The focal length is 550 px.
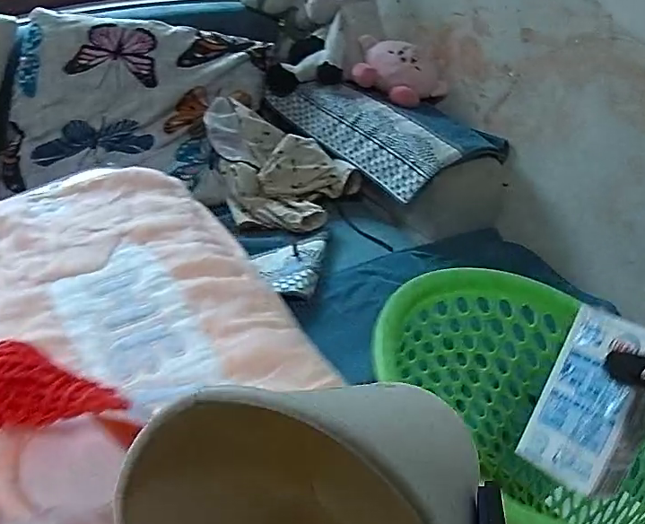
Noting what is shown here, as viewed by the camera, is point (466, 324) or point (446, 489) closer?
point (446, 489)

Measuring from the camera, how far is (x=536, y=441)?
31.3 cm

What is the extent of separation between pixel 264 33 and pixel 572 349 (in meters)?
1.26

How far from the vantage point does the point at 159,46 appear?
113.2cm

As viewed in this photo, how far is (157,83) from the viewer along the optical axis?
1.13 meters

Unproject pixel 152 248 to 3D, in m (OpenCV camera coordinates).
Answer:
(-0.147, -0.015, 0.459)

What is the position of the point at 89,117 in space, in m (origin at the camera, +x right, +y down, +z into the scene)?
(-0.499, -0.313, 1.065)

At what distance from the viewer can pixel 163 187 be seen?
542 mm

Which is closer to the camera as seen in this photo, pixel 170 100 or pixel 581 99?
pixel 581 99

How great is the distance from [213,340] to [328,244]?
68.5cm

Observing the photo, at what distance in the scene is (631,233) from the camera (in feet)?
3.04

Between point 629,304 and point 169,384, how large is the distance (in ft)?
3.02

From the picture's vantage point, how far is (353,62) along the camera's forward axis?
4.080 feet

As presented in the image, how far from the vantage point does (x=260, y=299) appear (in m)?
0.42

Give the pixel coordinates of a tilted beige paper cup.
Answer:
[285, 484]

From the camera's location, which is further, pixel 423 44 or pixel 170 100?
pixel 423 44

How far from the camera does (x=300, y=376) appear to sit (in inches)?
13.96

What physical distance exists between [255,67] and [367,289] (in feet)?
2.19
